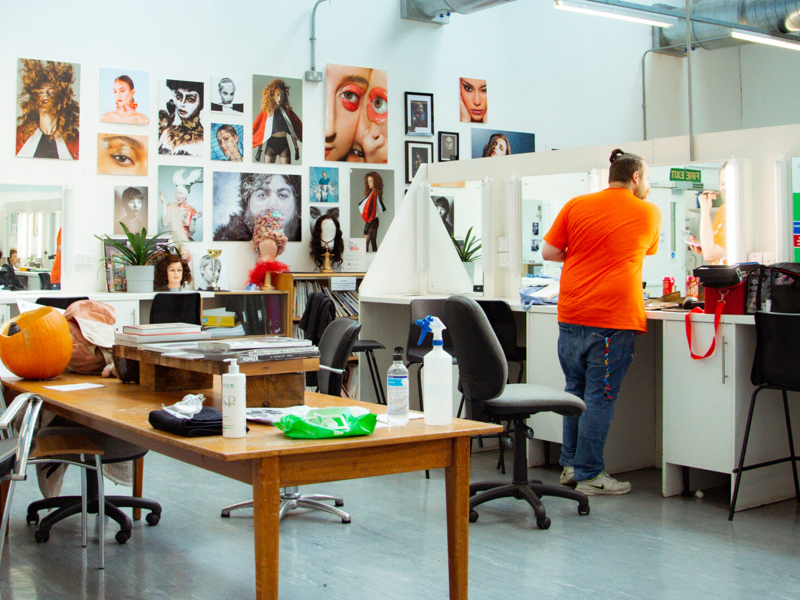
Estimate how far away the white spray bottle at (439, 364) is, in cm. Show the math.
Opposite edges: (436, 317), (438, 425)
Physical span ≈ 33.7 cm
Span in the image = √((438 - 436)² + (425 - 317)²) = 108 px
Focal length ≈ 1030 px
Depth = focal length × physical span / span in the image = 1030 × 33.7 / 108 = 321.4 cm
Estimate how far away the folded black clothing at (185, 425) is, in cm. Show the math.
Opposite edges: (150, 424), (222, 420)
Physical span ≈ 20.5 cm
Span in the image = √((222 - 150)² + (424 - 420)²) = 72 px
Depth = focal length × physical span / span in the image = 1030 × 20.5 / 72 = 293.3 cm
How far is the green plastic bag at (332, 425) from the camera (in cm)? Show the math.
Opposite edges: (276, 424), (376, 420)
Physical span ≈ 28.3 cm
Span in the image = √((376 - 276)² + (424 - 420)²) = 100 px
Depth = focal length × physical span / span in the image = 1030 × 28.3 / 100 = 291.5 cm
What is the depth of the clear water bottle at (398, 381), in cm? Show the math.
Opposite edges: (398, 346), (398, 425)
Physical span ≈ 23.9 cm
Span in the image = 425 - 346 = 79 px
Depth = focal length × physical span / span in the image = 1030 × 23.9 / 79 = 311.6 cm
